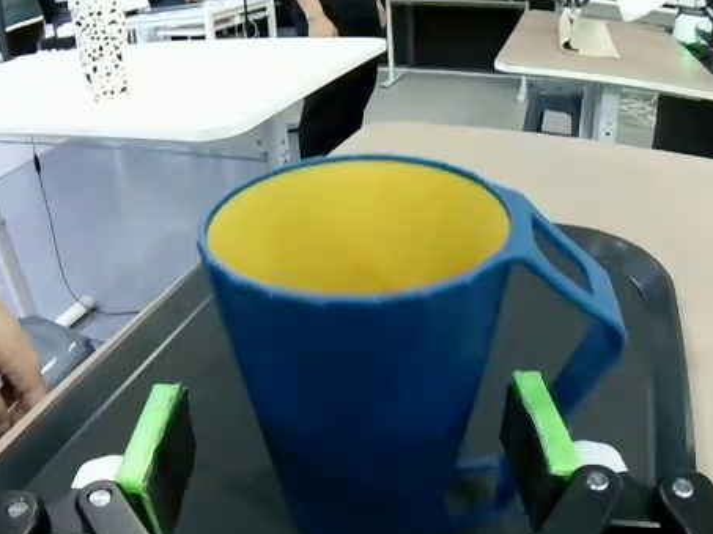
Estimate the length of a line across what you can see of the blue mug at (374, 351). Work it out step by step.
Physical size ≈ 9.7 cm
Edge pixels: (249, 397), (603, 269)
Size in the image = √((603 - 249)² + (397 - 269)²) = 376 px
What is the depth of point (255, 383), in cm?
13.4
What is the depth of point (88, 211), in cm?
240.2
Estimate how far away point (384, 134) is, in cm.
55.6
